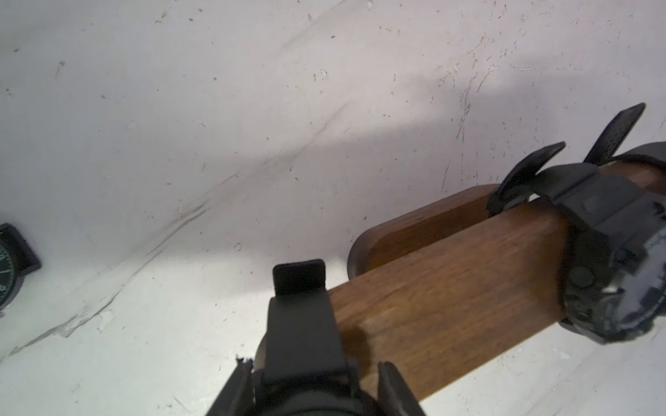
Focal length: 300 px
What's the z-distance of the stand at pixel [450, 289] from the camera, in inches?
4.3 inches
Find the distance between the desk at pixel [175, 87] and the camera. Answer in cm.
16.2 centimeters
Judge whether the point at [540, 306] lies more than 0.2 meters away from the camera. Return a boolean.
False
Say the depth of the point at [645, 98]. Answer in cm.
26.7 centimeters
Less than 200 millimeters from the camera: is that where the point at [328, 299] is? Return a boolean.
True
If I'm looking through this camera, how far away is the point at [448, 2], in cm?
21.2 centimeters
